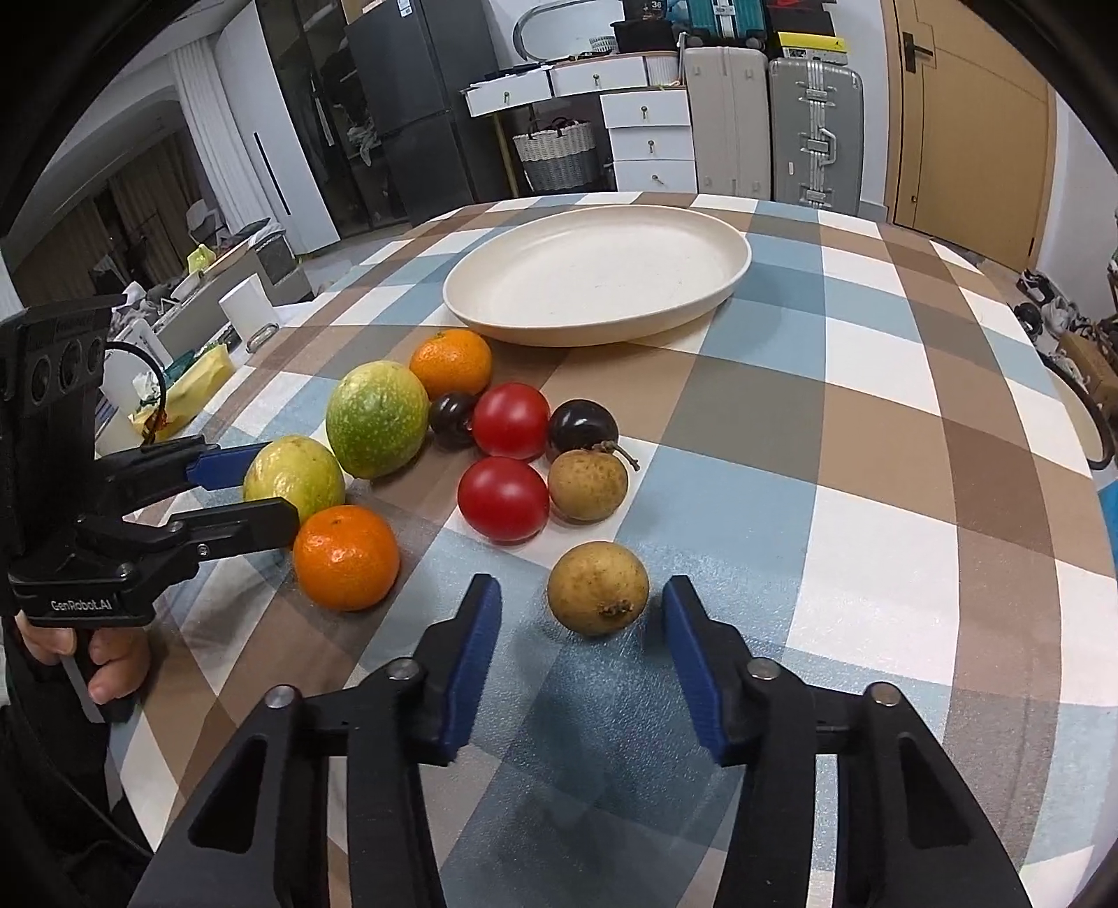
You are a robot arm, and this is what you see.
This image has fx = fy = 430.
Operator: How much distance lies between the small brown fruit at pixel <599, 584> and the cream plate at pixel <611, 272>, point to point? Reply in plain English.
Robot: The distance of the small brown fruit at pixel <599, 584> from the cream plate at pixel <611, 272> is about 23.0 cm.
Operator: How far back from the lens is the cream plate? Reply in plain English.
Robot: The photo places the cream plate at a depth of 26.6 cm.
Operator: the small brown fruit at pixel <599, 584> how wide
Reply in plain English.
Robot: The span of the small brown fruit at pixel <599, 584> from edge to edge is 2.8 cm.
